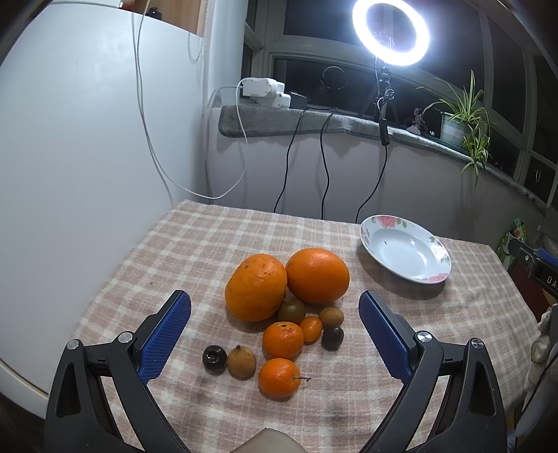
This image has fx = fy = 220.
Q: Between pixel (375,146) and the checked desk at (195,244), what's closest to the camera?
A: checked desk at (195,244)
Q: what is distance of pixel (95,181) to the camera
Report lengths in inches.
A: 7.9
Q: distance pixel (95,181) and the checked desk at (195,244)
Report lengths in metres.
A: 0.184
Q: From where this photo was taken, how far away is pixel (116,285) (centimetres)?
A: 22.8
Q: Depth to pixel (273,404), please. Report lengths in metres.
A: 0.142
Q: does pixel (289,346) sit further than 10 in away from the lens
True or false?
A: False.
